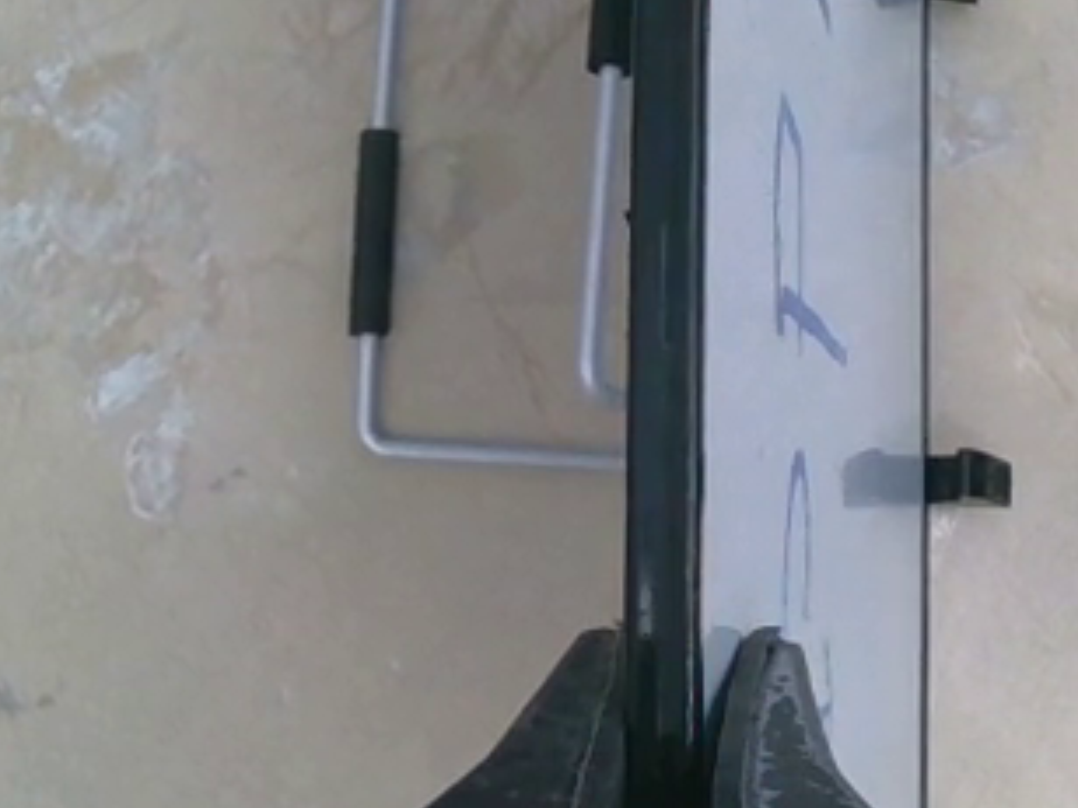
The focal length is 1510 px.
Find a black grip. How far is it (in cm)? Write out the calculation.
Position in the image: (376, 183)
Endpoints: (367, 335), (380, 132)
Size in pixels = √((380 - 367)² + (335 - 132)²) = 203 px
Physical size ≈ 5.2 cm
Depth = focal length × physical size / size in pixels = 1510 × 5.2 / 203 = 38.7 cm
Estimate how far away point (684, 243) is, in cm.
11.9
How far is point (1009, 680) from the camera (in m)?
0.433
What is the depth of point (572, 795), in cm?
9.9
